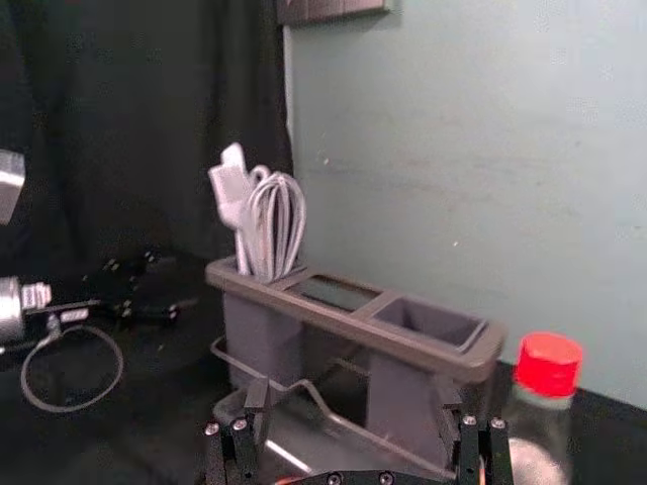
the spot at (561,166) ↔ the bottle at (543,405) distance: 0.570 m
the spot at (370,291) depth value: 0.307 m
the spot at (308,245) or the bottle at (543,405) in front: the bottle at (543,405)
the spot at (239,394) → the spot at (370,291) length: 0.192 m
